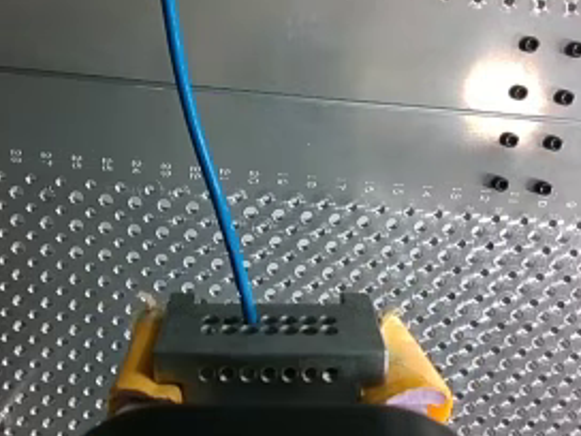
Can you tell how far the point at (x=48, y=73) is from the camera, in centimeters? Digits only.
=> 41.7
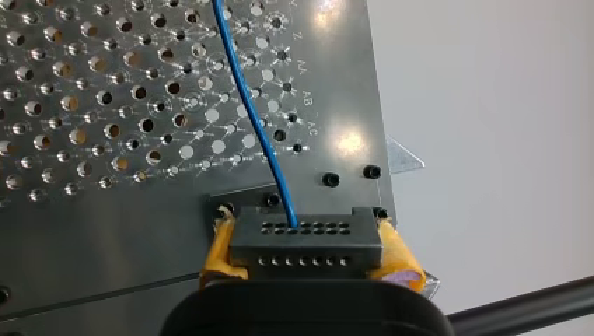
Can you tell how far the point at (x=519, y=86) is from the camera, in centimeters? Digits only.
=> 32.7
